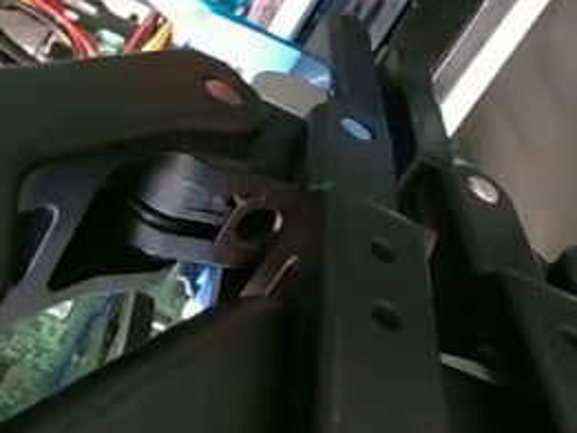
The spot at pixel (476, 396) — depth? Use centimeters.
9.2cm

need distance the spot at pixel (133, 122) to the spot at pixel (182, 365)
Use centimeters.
3.1cm

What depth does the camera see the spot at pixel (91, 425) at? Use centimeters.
7.0cm

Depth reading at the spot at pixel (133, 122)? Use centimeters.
9.8cm

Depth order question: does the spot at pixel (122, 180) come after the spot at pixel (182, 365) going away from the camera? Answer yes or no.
yes

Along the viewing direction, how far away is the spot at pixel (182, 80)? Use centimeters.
10.9cm

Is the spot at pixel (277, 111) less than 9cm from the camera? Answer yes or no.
no

